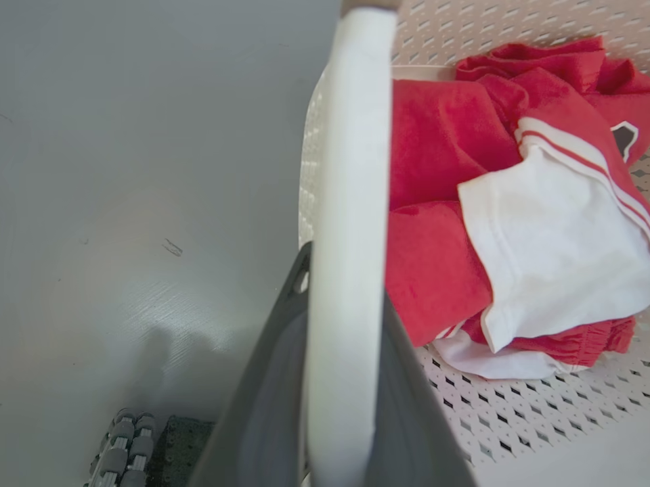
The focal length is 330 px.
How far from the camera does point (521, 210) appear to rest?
0.154 meters

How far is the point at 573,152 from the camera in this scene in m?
0.152

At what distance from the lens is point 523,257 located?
160 mm

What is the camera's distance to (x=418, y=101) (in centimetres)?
15.8

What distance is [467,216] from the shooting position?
15.3 centimetres

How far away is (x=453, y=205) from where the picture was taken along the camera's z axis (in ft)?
0.513
